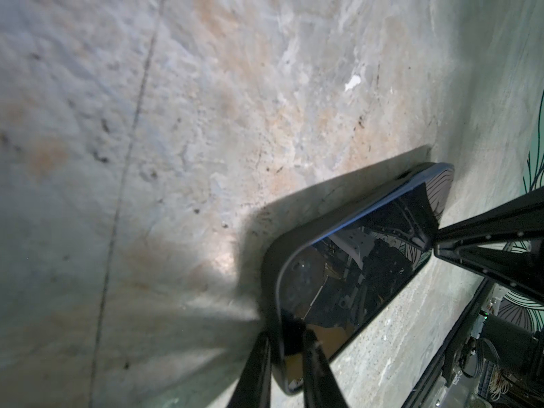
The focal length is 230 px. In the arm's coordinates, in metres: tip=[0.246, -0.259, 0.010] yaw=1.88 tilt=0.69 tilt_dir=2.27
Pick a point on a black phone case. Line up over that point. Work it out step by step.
Black phone case: at (269, 268)
Where the gripper would land: (283, 342)
Offset right in the picture ~ -0.006 m
Offset up in the picture ~ 0.033 m
Picture right, in the arm's axes = (cos(yaw), sin(yaw)) = (cos(1.88), sin(1.88)) = (-0.304, 0.953)
Picture up, in the arm's axes = (-sin(yaw), cos(yaw)) = (-0.953, -0.304)
Move = offset right * picture right + offset up * picture up = -0.006 * (-0.304, 0.953) + 0.033 * (-0.953, -0.304) = (-0.030, -0.016) m
New position = tip + move = (0.246, -0.259) + (-0.030, -0.016) = (0.216, -0.275) m
Distance to move = sqrt((-0.030)**2 + (-0.016)**2) = 0.034 m
Lined up to begin with (within 0.02 m)? 0.034 >= 0.02, so no
